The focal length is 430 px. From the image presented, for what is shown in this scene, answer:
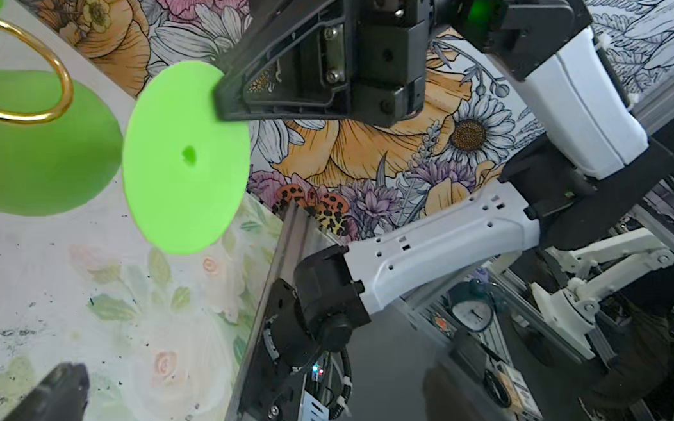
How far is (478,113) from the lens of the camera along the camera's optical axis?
0.749 m

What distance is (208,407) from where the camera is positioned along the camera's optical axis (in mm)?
460

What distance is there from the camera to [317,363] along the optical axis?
62.2 centimetres

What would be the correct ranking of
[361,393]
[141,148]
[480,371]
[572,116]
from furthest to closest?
[480,371]
[361,393]
[572,116]
[141,148]

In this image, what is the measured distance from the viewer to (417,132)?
0.770 meters

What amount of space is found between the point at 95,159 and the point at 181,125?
2.53 inches

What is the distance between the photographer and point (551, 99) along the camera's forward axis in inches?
14.10

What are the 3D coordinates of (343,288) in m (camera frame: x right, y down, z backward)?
(0.002, 0.075, -0.490)

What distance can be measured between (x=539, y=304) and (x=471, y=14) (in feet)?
4.055

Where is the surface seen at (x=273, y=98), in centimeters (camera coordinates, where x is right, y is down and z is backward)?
(-3.1, -5.1, -20.5)

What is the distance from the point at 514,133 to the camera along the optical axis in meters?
0.763

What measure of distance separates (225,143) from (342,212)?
2.195 ft

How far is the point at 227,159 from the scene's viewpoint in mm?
192

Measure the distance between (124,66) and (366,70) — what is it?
680 millimetres

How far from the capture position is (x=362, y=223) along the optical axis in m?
0.866

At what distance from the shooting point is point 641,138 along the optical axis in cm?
41.3

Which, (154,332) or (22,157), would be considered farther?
(154,332)

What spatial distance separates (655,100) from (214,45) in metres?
0.681

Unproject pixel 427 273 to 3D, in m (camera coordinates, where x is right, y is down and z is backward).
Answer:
(0.091, 0.060, -0.505)

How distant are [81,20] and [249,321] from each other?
59.1 centimetres

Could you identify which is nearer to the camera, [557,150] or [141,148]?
[141,148]

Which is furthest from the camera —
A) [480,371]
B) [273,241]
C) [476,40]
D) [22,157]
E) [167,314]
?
[480,371]

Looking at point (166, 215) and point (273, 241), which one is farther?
point (273, 241)
